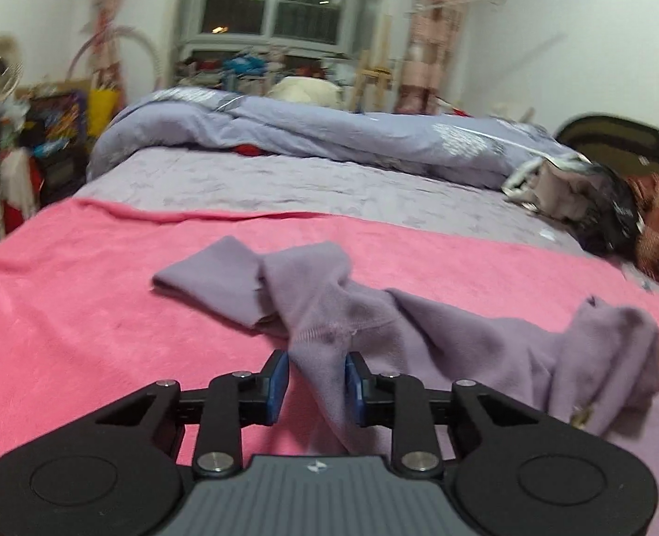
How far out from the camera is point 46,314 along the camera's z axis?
19.1 centimetres

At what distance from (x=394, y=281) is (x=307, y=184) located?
0.401 meters

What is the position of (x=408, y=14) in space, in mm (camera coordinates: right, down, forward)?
(583, -1851, 2001)

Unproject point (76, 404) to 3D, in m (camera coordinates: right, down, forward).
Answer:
(-0.135, 0.072, 0.140)

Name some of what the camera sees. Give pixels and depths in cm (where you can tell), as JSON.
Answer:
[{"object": "window", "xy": [271, 7]}, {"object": "pink blanket", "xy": [62, 324], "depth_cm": 18.9}, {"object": "lavender duvet", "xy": [318, 132], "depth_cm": 96.9}, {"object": "lilac long-sleeved garment", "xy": [411, 342]}]

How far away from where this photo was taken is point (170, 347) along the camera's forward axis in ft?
0.677

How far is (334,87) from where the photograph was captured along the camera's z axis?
67.34 inches

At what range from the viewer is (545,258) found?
0.567 m

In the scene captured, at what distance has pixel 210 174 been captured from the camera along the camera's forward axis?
664mm

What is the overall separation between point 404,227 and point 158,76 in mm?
2218

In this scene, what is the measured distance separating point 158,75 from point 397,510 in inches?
100.23

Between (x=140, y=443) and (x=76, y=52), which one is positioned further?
(x=76, y=52)

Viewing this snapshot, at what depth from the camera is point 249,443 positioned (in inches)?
6.15

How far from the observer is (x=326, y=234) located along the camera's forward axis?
0.446 meters

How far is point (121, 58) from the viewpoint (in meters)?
1.715

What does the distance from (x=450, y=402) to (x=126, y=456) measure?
85 mm

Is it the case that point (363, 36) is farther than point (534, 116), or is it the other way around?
point (363, 36)

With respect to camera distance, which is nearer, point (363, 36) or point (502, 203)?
point (502, 203)
